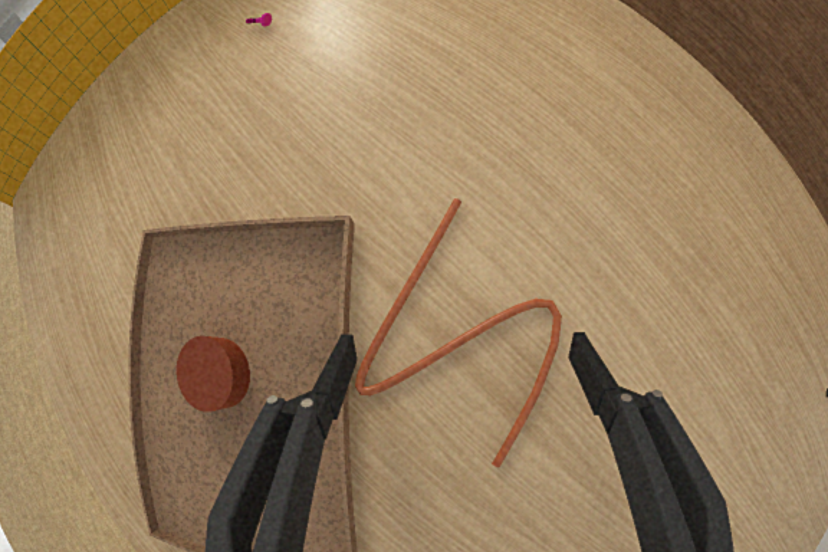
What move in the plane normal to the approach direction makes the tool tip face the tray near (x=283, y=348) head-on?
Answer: 10.6 cm left and 1.6 cm down
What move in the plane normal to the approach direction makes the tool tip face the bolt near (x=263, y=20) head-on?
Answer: 18.6 cm left and 23.0 cm up
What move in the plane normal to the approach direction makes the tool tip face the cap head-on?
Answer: 14.3 cm left and 1.6 cm down
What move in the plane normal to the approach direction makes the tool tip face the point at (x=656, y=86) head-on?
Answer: 18.8 cm right and 16.1 cm up
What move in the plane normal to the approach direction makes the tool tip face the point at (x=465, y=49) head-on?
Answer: 0.6 cm right and 17.1 cm up
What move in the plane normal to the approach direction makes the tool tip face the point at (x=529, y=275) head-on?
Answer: 4.2 cm right and 1.5 cm up
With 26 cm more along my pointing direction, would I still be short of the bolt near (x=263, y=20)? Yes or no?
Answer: No
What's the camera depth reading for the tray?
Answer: 18.9 cm
